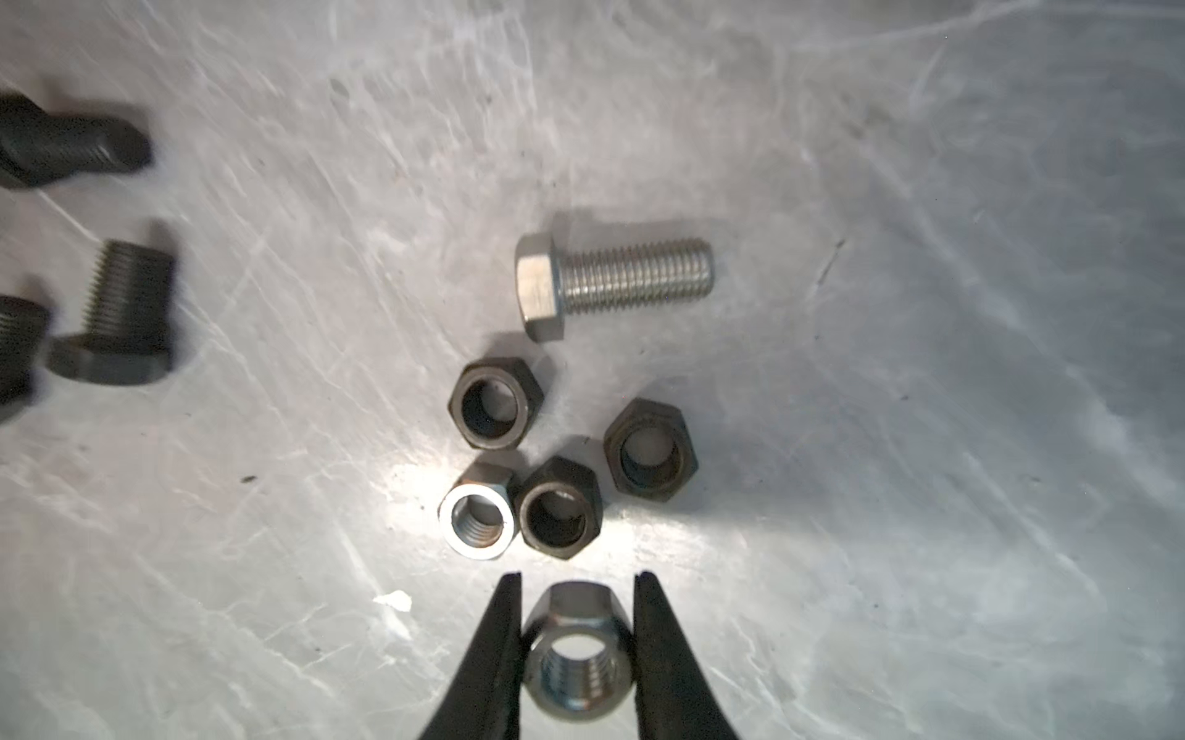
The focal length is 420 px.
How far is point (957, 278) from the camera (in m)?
0.109
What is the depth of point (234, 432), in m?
0.145
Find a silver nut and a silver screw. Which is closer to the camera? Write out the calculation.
Silver nut: pixel (576, 661), depth ≈ 8.1 cm
Silver screw: pixel (610, 279), depth ≈ 10.4 cm
Comparison: 8.1 < 10.4
Closer to the camera: silver nut
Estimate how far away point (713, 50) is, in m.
0.109
